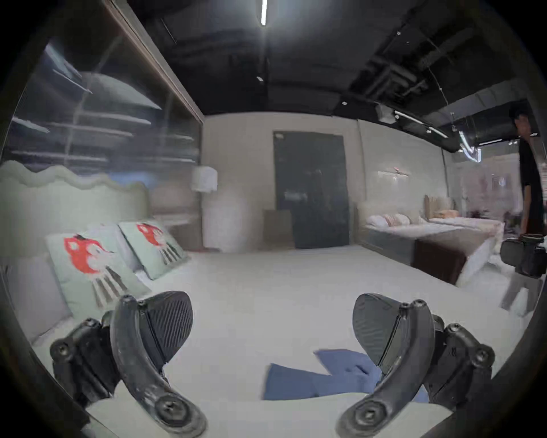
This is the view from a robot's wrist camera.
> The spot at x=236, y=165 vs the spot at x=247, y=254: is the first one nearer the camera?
no
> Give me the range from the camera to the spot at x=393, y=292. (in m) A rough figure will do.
approximately 0.5 metres
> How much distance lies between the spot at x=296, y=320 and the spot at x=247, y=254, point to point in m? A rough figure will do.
approximately 0.8 metres
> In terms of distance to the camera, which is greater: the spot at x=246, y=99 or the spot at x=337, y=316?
the spot at x=246, y=99
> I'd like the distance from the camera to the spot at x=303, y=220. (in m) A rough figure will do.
approximately 2.9 metres
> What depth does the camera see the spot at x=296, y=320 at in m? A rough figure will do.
approximately 0.4 metres
